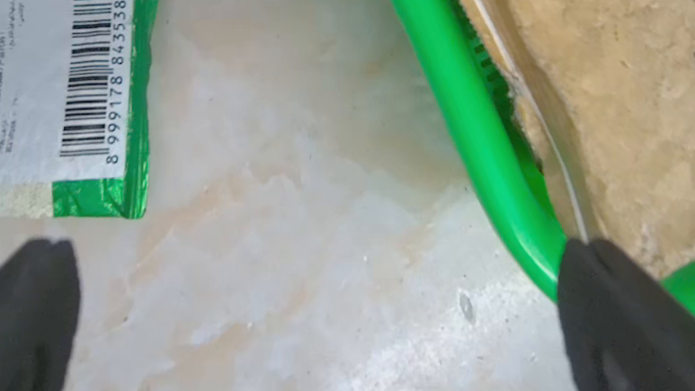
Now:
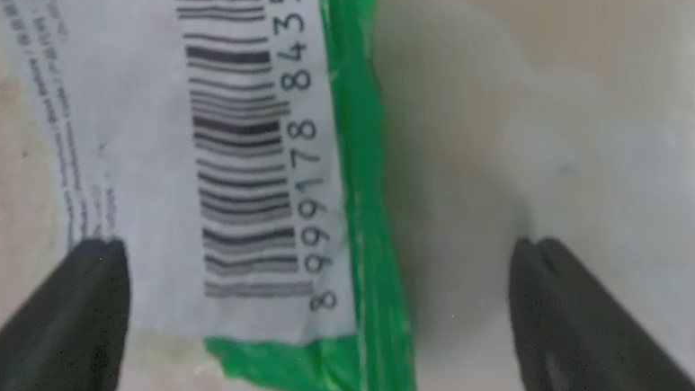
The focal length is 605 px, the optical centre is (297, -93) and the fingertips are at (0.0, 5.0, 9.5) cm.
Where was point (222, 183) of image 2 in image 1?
[78, 103]
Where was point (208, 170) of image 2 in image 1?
[72, 99]
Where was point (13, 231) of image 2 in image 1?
out of view
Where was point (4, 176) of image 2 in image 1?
out of view
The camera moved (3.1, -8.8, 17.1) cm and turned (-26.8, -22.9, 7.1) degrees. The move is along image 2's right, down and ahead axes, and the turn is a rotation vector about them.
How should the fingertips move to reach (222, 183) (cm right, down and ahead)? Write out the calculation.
Same point in image 1: (78, 103)
Lens distortion: small
With the camera's turn undone = (78, 103) rotated by (26.8, 22.9, -7.1) degrees = (342, -184)
Disparity in y = -184 - 183 = -367 px
Pixels from centre = -184 - (-93) = -91 px
Depth = (focal length · move down - pixels from centre · move ahead) / disparity = (605 · (-8.8) - (-91) · 17.1) / (-367) = (-5324 - (-1556.1)) / (-367) = -3767.9 / (-367) = 10.3 cm
Right of the camera ≈ -1.3 cm
Down from the camera ≈ 4.4 cm
From the fingertips = (right, down, depth) - fingertips = (-1.3, 4.4, 10.3) - (0.0, 5.0, 9.5) = (-1.3, -0.6, 0.8) cm
Between the fingers? maybe
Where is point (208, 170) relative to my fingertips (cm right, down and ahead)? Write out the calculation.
Same point in image 1: (72, 99)
Lens distortion: small
With the camera's turn undone = (72, 99) rotated by (26.8, 22.9, -7.1) degrees = (336, -187)
Disparity in y = -187 - 170 = -357 px
Pixels from centre = -187 - (-93) = -94 px
Depth = (focal length · move down - pixels from centre · move ahead) / disparity = (605 · (-8.8) - (-94) · 17.1) / (-357) = (-5324 - (-1607.4)) / (-357) = -3716.6 / (-357) = 10.4 cm
Right of the camera ≈ -1.5 cm
Down from the camera ≈ 4.2 cm
From the fingertips = (right, down, depth) - fingertips = (-1.5, 4.2, 10.4) - (0.0, 5.0, 9.5) = (-1.5, -0.8, 0.9) cm
Between the fingers? maybe
